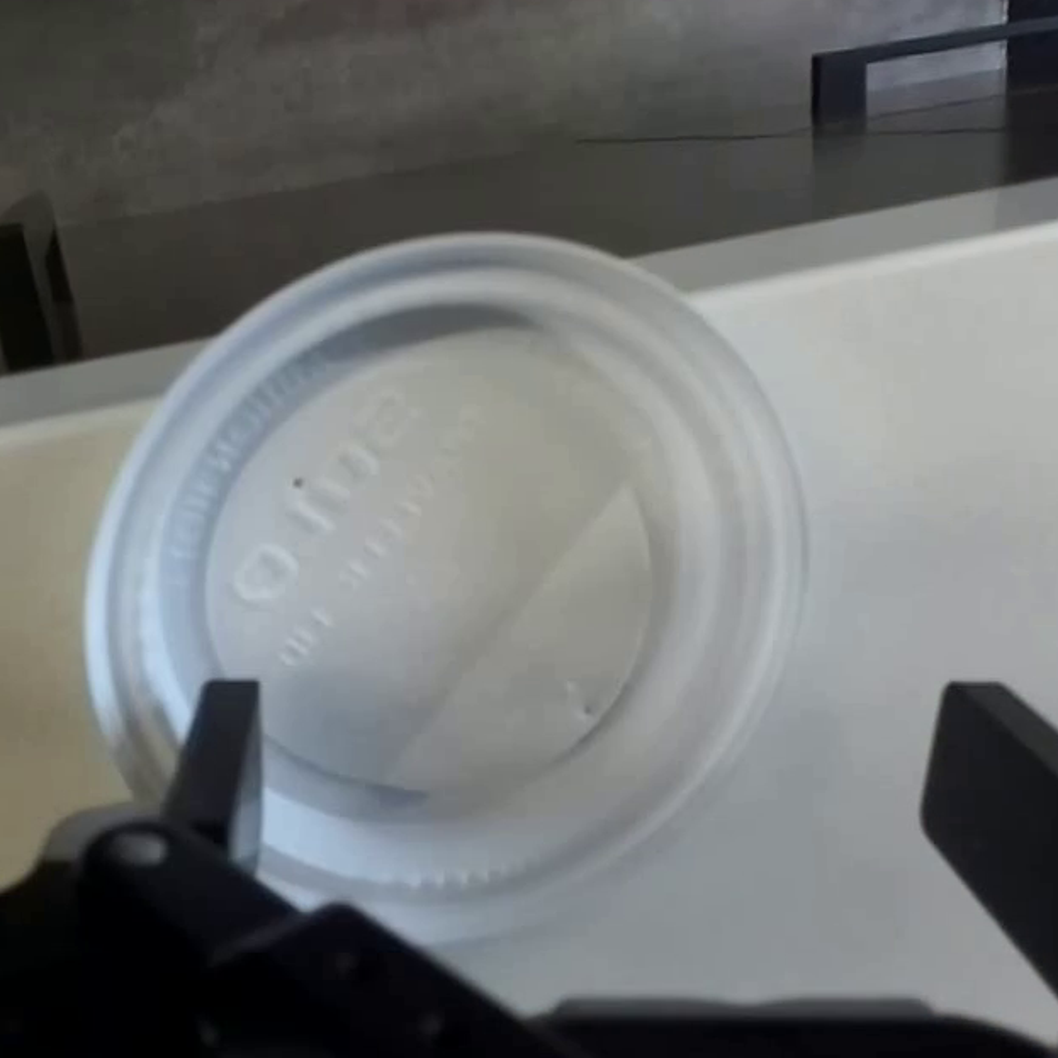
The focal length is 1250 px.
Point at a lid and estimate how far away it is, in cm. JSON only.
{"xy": [452, 523], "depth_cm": 16.5}
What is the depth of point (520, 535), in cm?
16.6
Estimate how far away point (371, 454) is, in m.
0.161
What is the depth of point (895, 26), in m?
1.042
